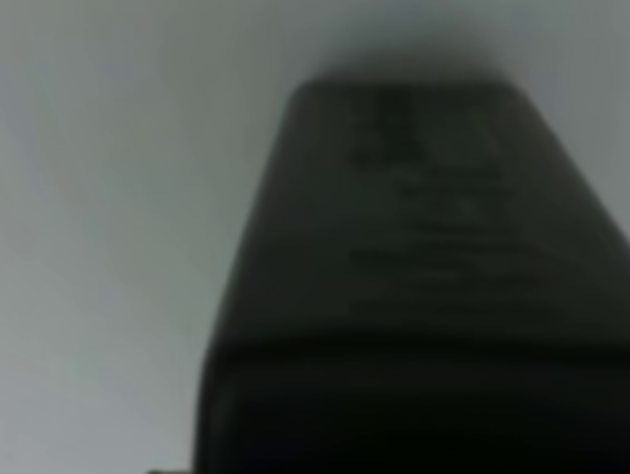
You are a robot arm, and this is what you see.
When pixel (x=70, y=358) and pixel (x=287, y=343) are compared by camera distance, the farther is pixel (x=70, y=358).
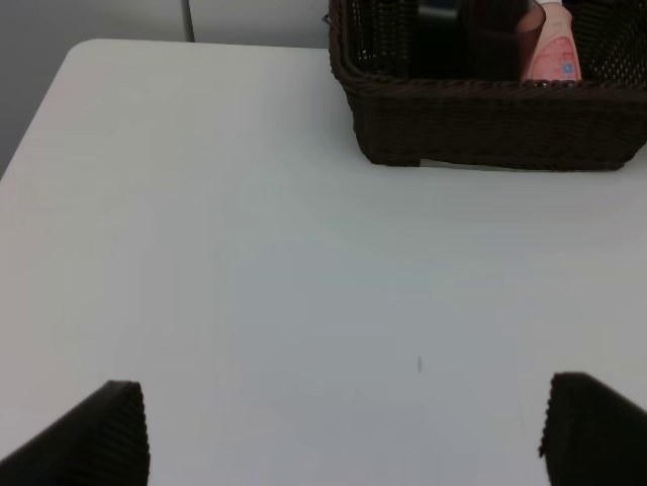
When pixel (x=352, y=448) and pixel (x=617, y=303) are compared by camera distance, the farther is pixel (x=617, y=303).
